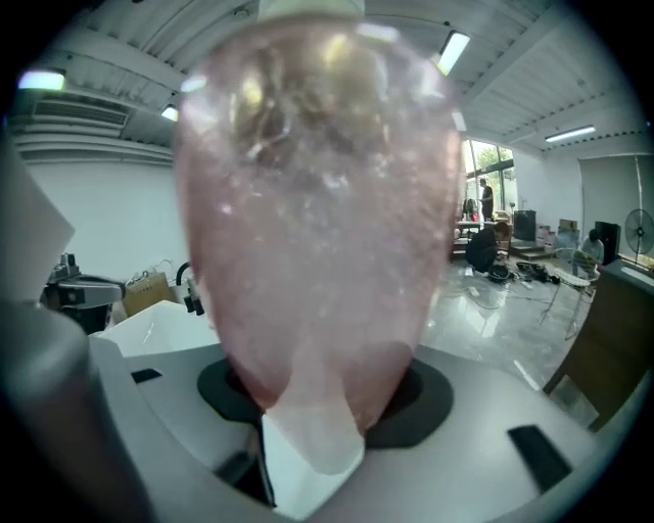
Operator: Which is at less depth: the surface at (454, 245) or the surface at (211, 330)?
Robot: That's the surface at (211, 330).
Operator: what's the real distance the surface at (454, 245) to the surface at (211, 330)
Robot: Best guess: 13.2 feet.
